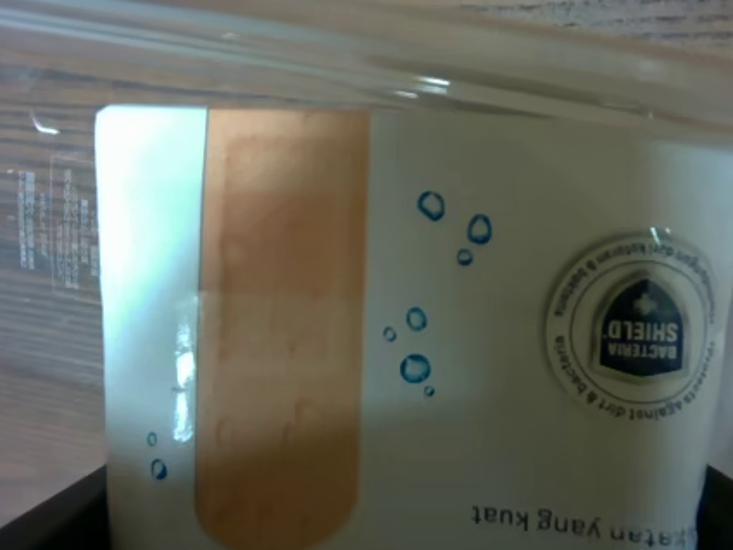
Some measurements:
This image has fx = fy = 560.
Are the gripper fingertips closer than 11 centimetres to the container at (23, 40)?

Nope

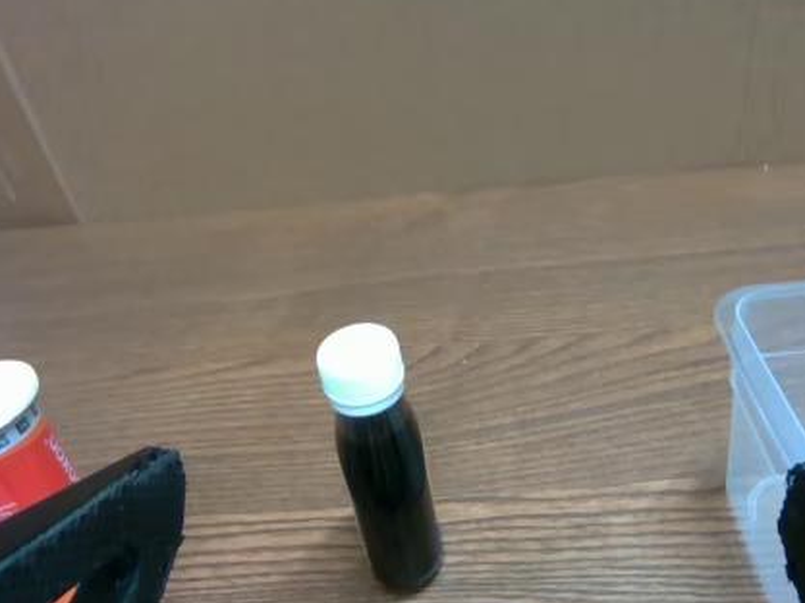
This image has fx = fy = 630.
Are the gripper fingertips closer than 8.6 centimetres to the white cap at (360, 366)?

Nope

